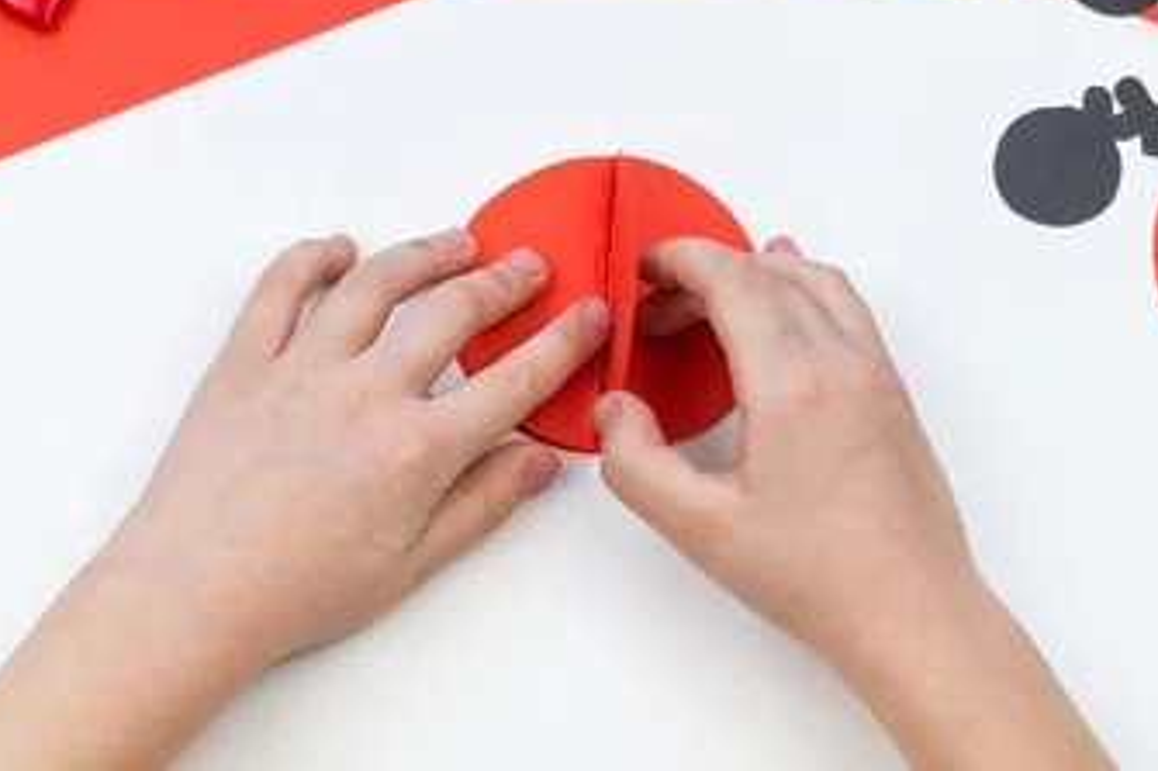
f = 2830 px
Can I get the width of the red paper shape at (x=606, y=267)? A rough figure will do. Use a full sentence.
The breadth of the red paper shape at (x=606, y=267) is about 8cm.
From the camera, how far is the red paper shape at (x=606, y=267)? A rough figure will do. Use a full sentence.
By my estimate, the red paper shape at (x=606, y=267) is 69cm from the camera.
